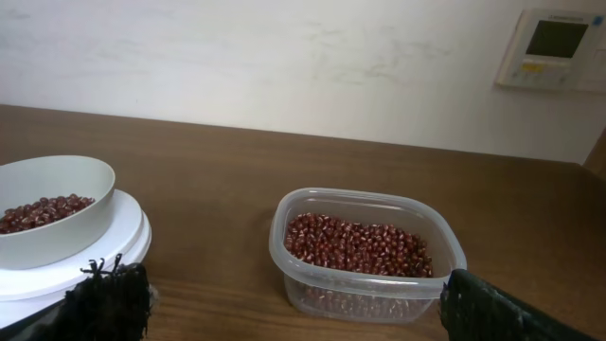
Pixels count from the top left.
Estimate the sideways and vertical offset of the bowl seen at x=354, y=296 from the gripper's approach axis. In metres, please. Shift 0.042 metres right and 0.121 metres down.
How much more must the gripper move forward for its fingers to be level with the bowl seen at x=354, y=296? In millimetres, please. Around 107 millimetres to go.
